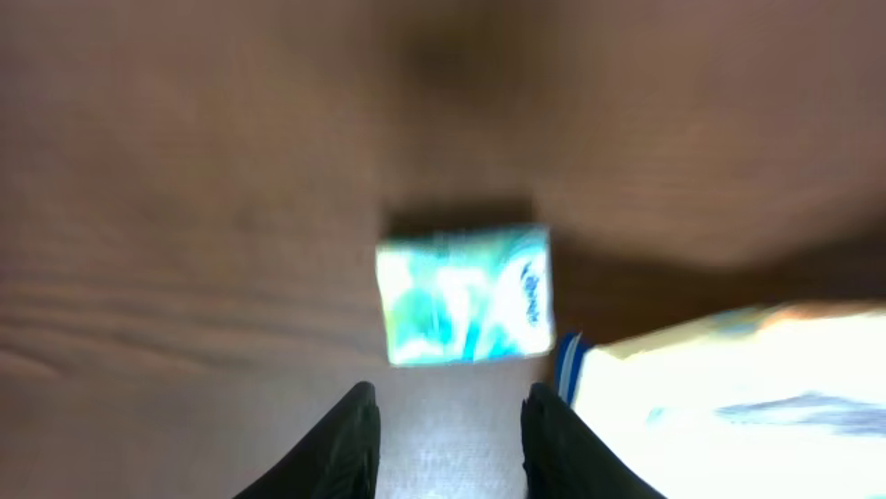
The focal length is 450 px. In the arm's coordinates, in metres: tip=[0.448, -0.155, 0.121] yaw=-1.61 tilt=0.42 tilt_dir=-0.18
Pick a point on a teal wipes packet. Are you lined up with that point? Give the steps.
Teal wipes packet: pixel (463, 282)
Going straight down, the gripper lands at: (429, 322)
Gap right in the picture ≈ 0.013 m
Gap up in the picture ≈ 0.018 m
Picture right, in the arm's axes = (cos(yaw), sin(yaw)) = (cos(-1.61), sin(-1.61)) = (-0.039, -0.999)
Picture up, in the arm's axes = (-sin(yaw), cos(yaw)) = (0.999, -0.039)
Move = gap right * picture right + gap up * picture up = 0.013 * (-0.039, -0.999) + 0.018 * (0.999, -0.039) = (0.017, -0.014) m
Target = tip + move = (0.448, -0.155) + (0.017, -0.014) = (0.465, -0.169) m
Length of the move = sqrt(0.017^2 + (-0.014)^2) = 0.022 m
Lined up (within 0.02 m)? 0.022 >= 0.02, so no
